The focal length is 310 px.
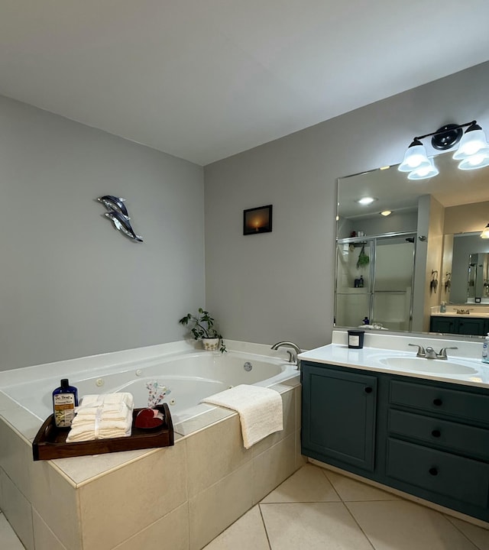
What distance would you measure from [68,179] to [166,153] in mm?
992

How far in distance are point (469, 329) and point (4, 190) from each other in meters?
3.10

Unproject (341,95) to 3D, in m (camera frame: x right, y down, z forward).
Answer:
(0.67, -1.23, 2.12)

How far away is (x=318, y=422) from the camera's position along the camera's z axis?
1978 mm

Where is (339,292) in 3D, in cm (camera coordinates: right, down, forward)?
(74, 14, 241)

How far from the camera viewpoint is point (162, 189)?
300 cm

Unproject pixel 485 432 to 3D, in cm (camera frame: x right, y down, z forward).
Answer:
(113, 74, 145)

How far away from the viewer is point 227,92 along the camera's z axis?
208 centimetres

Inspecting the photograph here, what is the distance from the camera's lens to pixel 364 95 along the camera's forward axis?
213 cm

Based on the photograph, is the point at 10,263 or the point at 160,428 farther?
the point at 10,263

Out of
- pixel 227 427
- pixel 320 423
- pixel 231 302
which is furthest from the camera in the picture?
pixel 231 302

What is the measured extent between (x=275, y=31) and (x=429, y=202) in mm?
1375

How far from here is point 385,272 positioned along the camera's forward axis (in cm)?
221

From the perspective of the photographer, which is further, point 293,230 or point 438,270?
point 293,230

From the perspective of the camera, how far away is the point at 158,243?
2959mm

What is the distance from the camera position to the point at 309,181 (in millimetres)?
2584

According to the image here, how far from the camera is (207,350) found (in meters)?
3.09

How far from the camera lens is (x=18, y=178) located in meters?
2.12

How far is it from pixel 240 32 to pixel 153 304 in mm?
2174

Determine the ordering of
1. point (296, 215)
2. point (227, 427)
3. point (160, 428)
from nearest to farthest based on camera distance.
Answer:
point (160, 428) < point (227, 427) < point (296, 215)

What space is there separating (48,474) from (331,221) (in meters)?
2.25

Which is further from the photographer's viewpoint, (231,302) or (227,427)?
(231,302)

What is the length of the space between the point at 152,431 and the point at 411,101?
2.46 meters
